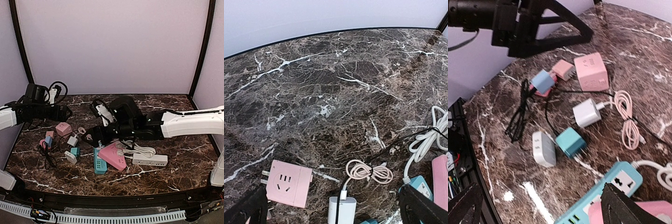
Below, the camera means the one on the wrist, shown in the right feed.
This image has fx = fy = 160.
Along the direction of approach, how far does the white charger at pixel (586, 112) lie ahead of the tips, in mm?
198
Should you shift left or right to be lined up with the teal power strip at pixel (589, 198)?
right
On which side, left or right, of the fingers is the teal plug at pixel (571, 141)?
right
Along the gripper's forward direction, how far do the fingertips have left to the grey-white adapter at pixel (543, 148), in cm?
14.5
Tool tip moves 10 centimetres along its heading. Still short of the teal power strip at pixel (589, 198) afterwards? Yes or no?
no
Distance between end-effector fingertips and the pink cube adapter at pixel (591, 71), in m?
0.259
